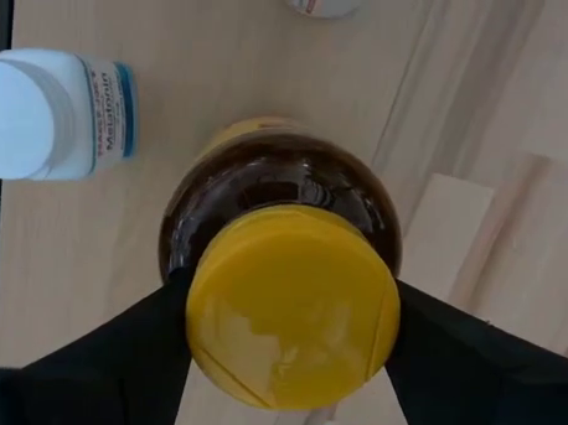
In the frame, is the white cap seen at [1, 118] to the right or to the left of the yellow lid?
left
Is the yellow lid too big across to fit between gripper fingers set to 20 millimeters?
Yes
Camera-relative depth: does the white cap seen at [1, 118] move closer or farther to get to the yellow lid?
closer
